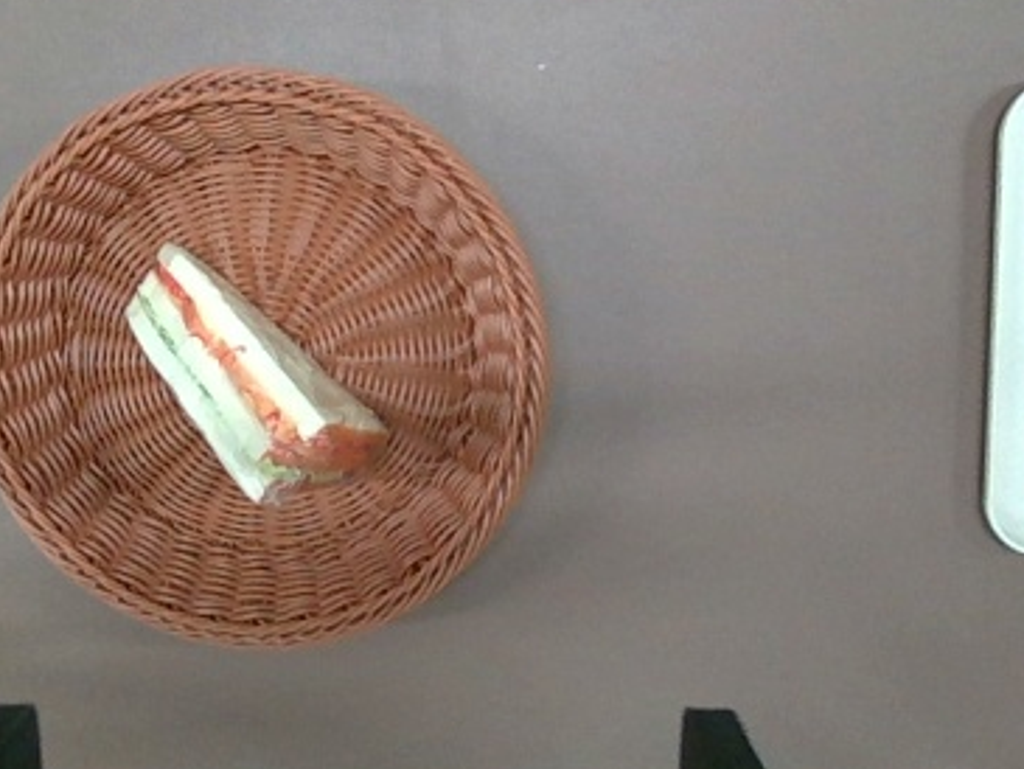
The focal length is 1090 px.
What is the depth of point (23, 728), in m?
0.142
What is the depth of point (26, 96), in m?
0.573
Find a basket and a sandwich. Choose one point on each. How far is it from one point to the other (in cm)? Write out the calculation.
Basket: pixel (65, 475), depth ≈ 57.9 cm
Sandwich: pixel (248, 377), depth ≈ 49.7 cm
Gap across the image ≈ 12.4 cm
Depth gap = 57.9 − 49.7 = 8.2 cm
Total distance = √(gap across the image² + depth gap²) = √(12.4² + 8.2²) = 14.9 cm
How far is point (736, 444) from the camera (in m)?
0.608
